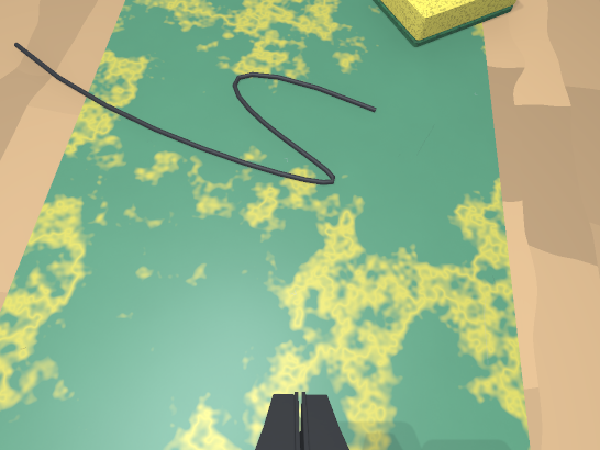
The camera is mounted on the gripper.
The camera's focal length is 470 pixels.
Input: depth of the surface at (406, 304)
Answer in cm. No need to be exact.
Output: 27 centimetres
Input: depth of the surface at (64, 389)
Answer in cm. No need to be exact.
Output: 24 centimetres
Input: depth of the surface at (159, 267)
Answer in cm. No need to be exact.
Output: 27 centimetres
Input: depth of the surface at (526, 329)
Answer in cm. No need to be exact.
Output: 27 centimetres
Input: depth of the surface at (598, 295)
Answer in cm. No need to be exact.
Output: 28 centimetres
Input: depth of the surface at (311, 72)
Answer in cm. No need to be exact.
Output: 35 centimetres
